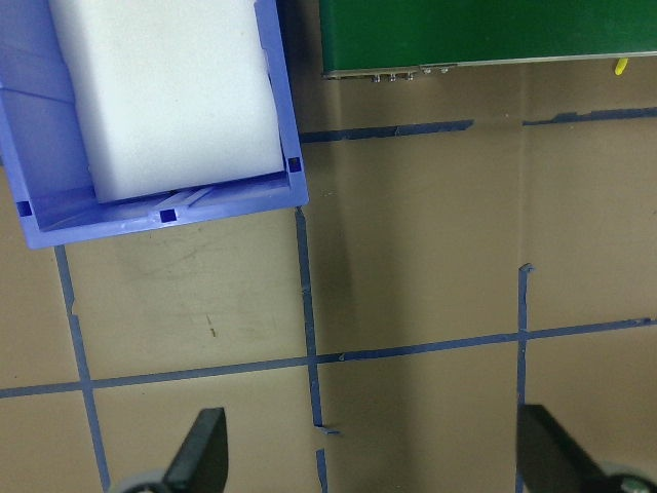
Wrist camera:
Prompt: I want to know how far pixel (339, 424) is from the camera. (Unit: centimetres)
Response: About 54.7 centimetres.

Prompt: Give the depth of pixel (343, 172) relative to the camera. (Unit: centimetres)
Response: About 48.4 centimetres.

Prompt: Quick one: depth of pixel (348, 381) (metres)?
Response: About 0.536 metres.

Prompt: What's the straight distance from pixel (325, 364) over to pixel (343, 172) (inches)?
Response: About 8.4 inches.

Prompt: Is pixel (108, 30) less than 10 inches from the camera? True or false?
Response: False.

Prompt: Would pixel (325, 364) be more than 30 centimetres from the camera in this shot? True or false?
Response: True.

